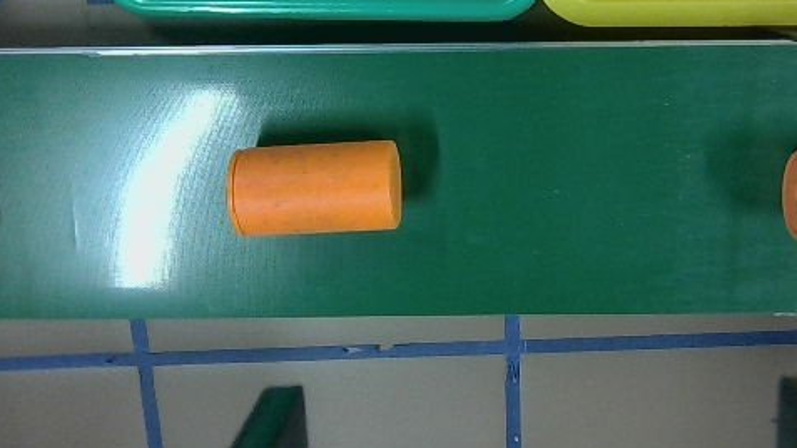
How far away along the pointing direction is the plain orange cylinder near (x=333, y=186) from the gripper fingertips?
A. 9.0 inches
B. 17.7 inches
A
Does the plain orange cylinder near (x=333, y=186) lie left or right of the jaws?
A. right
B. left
B
